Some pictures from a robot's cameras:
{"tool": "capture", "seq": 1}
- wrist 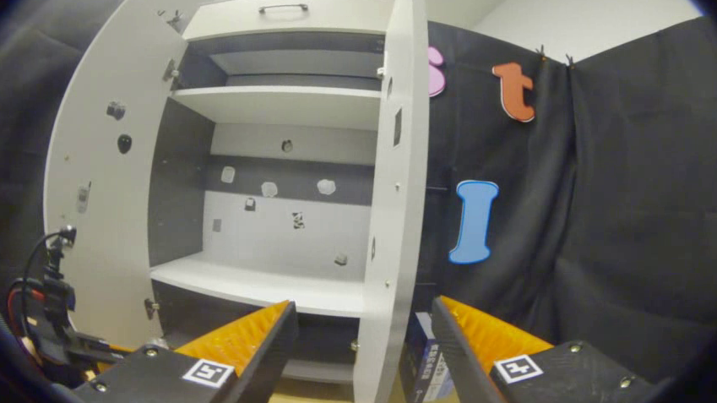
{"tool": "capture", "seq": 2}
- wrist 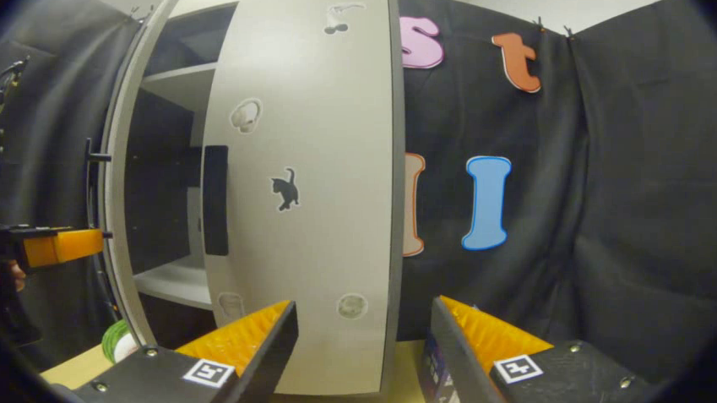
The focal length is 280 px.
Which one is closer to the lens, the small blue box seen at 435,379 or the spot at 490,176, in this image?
the small blue box seen at 435,379
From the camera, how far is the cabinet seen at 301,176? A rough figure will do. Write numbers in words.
thirty-four centimetres
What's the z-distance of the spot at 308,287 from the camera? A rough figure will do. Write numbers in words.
thirty-five centimetres
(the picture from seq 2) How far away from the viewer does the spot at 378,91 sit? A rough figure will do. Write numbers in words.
thirty-four centimetres
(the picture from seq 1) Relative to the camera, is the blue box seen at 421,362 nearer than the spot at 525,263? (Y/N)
Y
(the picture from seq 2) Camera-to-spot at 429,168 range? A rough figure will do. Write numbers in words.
sixty-seven centimetres
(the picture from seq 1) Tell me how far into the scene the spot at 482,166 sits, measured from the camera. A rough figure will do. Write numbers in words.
seventy-five centimetres
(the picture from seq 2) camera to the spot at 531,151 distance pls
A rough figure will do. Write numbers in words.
sixty-five centimetres
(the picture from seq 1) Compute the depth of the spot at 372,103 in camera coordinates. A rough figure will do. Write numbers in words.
forty-seven centimetres
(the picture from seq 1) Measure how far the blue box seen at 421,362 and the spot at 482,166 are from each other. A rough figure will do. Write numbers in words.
sixty-three centimetres
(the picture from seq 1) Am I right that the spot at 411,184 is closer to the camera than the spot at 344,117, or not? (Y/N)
Y
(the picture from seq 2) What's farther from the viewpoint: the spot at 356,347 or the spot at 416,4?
the spot at 416,4
